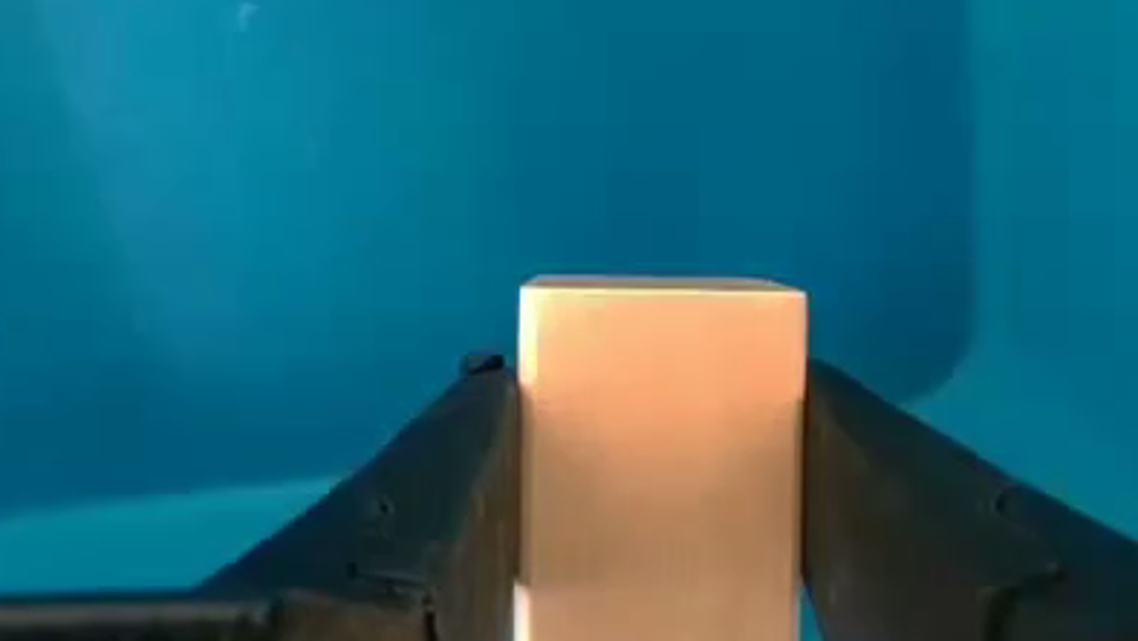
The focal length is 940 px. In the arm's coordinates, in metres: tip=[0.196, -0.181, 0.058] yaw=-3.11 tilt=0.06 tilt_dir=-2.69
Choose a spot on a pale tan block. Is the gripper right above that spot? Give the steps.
Pale tan block: at (665, 466)
Going straight down, the gripper lands at: (655, 399)
Offset right in the image ≈ -0.001 m
Offset up in the image ≈ -0.001 m
Image right, in the arm's axes = (cos(yaw), sin(yaw)) = (cos(-3.11), sin(-3.11)) = (-1.000, -0.032)
Image up, in the arm's axes = (-sin(yaw), cos(yaw)) = (0.032, -1.000)
Move = offset right × image right + offset up × image up = -0.001 × (-1.000, -0.032) + (-0.001) × (0.032, -1.000) = (0.001, 0.001) m
Goal = tip + move = (0.196, -0.181) + (0.001, 0.001) = (0.197, -0.180) m
Distance to move = √(0.001² + 0.001²) = 0.001 m
Lined up (within 0.02 m)? 0.001 < 0.02, so yes
